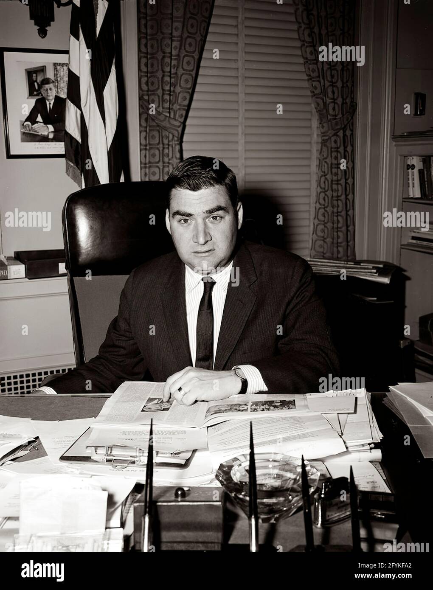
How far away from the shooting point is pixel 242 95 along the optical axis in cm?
339

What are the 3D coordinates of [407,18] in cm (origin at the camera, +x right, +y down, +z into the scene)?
(118, -171, 342)

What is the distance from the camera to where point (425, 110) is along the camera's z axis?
11.7ft

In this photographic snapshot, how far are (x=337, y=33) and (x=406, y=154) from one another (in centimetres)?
86

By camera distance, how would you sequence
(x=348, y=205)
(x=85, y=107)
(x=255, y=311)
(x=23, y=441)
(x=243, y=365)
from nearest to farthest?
(x=23, y=441) → (x=243, y=365) → (x=255, y=311) → (x=85, y=107) → (x=348, y=205)

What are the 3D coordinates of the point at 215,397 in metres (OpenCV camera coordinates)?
(0.00, 0.23, 1.25)

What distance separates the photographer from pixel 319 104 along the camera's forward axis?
3.49m

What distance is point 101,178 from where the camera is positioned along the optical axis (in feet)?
9.48

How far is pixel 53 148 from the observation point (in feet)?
9.95

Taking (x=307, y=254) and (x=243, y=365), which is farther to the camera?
(x=307, y=254)

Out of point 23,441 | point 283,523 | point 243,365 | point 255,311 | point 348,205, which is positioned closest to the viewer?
point 283,523

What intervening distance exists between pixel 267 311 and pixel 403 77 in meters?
2.56

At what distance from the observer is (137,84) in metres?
3.12

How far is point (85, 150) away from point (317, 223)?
5.04ft

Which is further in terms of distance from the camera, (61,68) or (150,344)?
(61,68)

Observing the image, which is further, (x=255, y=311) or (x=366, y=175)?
(x=366, y=175)

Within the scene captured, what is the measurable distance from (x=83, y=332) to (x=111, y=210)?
1.38ft

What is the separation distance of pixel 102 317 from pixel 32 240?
4.66 feet

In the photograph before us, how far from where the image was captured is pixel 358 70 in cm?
355

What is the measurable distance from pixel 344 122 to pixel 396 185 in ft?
1.74

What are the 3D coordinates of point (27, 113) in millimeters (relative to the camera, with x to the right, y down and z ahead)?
(-1010, -967, 2953)

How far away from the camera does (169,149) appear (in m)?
3.16

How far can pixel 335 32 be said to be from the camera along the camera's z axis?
11.2 feet
